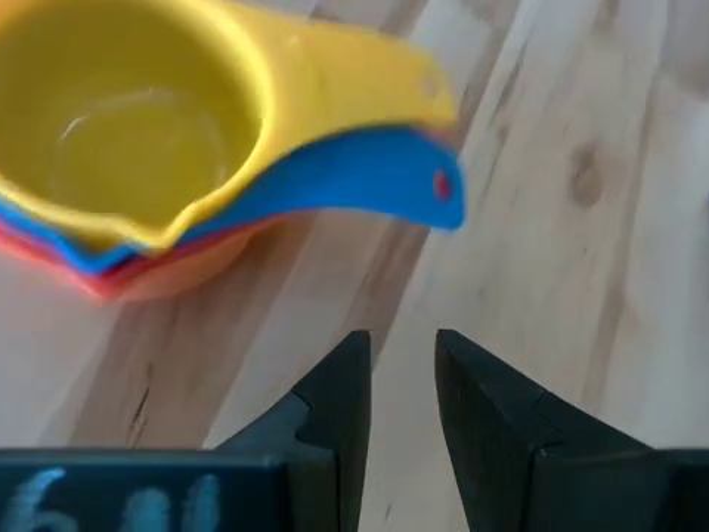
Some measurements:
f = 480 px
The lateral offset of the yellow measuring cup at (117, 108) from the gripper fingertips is 84 millimetres to the left.
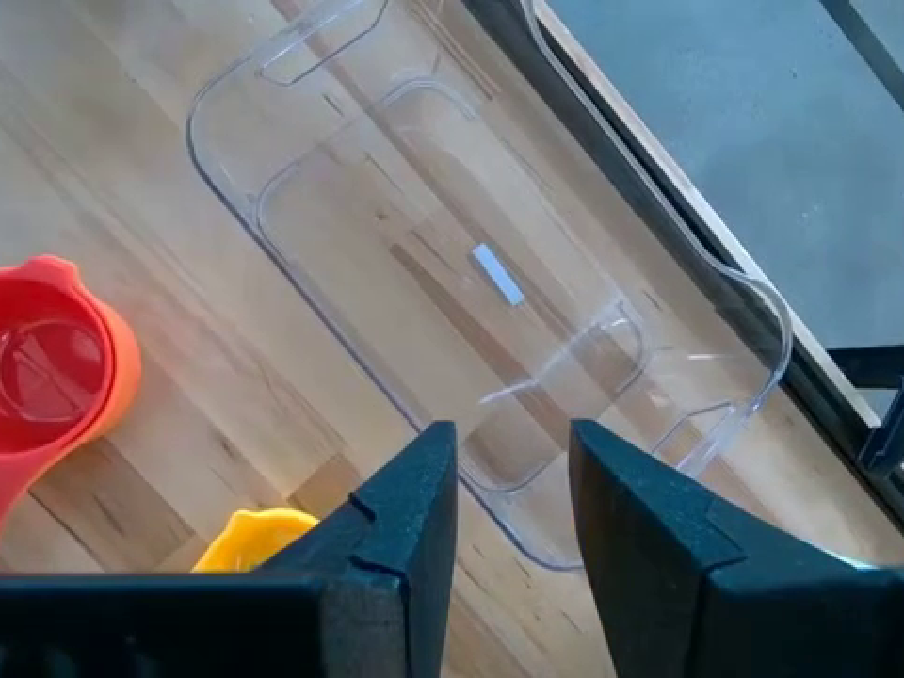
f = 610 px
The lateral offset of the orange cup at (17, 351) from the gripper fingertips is 225 millimetres to the left.
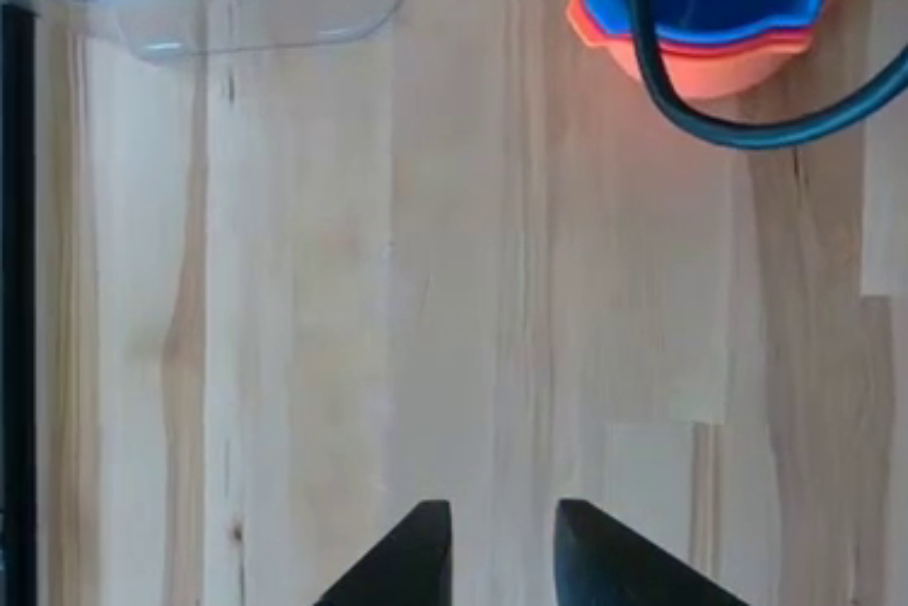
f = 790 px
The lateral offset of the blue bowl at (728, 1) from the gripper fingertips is 76 millimetres to the right.
